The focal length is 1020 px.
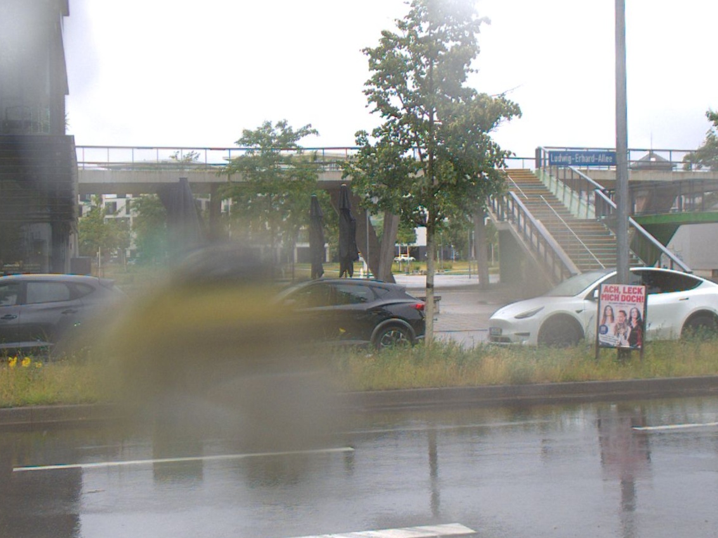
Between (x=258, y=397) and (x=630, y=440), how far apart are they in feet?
18.6

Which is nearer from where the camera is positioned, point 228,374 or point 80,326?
point 228,374

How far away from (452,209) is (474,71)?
2.58 metres

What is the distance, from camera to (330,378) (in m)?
13.1

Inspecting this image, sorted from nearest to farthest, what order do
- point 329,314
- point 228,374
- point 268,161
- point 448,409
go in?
point 448,409 → point 228,374 → point 329,314 → point 268,161

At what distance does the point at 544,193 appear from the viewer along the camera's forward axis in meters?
50.6

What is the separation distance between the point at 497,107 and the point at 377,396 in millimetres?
4359

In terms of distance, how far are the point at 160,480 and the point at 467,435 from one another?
507cm

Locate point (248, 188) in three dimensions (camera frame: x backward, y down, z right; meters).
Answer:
(-47.75, -3.61, -5.17)

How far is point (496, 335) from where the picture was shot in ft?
53.8

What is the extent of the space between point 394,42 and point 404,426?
20.3 ft

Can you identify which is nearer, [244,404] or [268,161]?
[244,404]

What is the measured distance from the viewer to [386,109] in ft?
54.6

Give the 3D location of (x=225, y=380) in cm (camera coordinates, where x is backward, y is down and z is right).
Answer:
(-1266, 133, -165)

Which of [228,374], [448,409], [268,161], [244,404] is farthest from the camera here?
[268,161]

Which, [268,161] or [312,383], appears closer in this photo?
[312,383]

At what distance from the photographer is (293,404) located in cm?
1230

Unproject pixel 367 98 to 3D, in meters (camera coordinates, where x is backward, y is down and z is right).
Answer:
(-16.66, -2.65, 0.13)

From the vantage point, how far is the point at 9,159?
27.2 metres

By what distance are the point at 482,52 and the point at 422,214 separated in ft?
8.29

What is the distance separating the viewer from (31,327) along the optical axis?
54.6 ft

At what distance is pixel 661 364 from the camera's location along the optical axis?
48.3 ft

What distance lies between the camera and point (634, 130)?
14.9m
